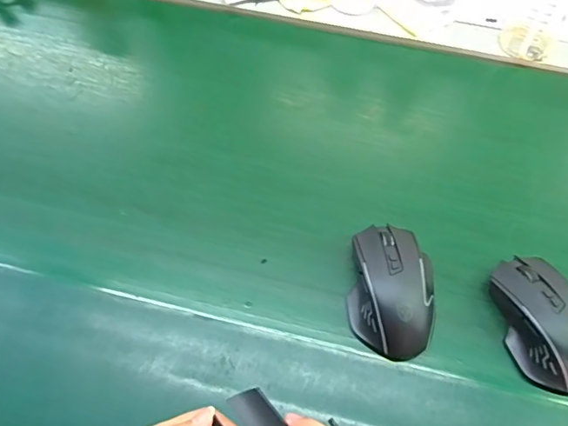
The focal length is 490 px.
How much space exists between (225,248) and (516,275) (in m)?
0.264

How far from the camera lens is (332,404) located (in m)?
0.380

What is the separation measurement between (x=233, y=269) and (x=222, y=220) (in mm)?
52

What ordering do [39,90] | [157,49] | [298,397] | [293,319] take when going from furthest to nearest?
1. [157,49]
2. [39,90]
3. [293,319]
4. [298,397]

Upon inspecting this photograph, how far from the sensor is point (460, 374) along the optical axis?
1.317ft

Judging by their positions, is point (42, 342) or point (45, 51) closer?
point (42, 342)

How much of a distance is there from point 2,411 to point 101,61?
1.297 feet

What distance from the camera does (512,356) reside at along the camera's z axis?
1.343 ft

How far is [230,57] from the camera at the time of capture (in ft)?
2.482

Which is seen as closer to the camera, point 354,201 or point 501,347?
point 501,347

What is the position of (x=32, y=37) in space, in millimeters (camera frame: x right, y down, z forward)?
(-308, -215, 609)

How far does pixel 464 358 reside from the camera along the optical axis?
0.411 metres

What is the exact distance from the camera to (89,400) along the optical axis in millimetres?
394

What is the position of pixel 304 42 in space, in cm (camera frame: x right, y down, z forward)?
(3.2, -26.0, 74.0)

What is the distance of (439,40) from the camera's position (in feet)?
1.989

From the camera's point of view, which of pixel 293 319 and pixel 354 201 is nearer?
pixel 293 319

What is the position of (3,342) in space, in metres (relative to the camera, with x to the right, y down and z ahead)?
(-0.234, 0.108, 0.416)

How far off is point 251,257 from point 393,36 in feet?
1.162

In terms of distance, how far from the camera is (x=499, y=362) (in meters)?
0.409

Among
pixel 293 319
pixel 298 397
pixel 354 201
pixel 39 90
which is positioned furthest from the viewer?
pixel 39 90

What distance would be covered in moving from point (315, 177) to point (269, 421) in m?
0.259

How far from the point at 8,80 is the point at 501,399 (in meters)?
0.606

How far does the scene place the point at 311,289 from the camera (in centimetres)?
44.2
